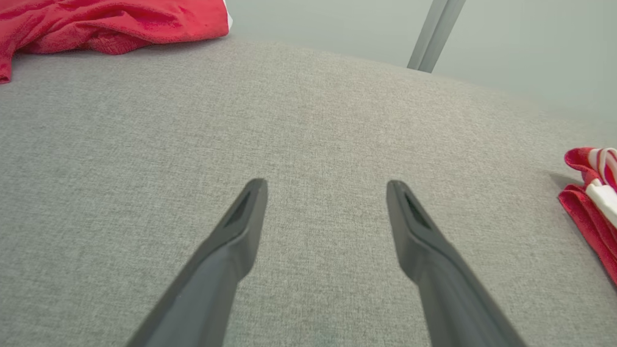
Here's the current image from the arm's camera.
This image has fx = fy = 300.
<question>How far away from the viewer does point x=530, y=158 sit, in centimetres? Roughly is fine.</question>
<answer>29 centimetres.</answer>
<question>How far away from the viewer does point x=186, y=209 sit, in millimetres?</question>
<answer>183 millimetres.</answer>
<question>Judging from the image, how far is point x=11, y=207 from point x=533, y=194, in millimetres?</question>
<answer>377 millimetres.</answer>
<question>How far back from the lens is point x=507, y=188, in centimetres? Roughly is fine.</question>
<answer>25 centimetres.</answer>
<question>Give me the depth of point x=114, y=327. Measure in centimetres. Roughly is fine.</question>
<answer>14 centimetres.</answer>
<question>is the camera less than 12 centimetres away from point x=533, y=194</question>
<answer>No.</answer>
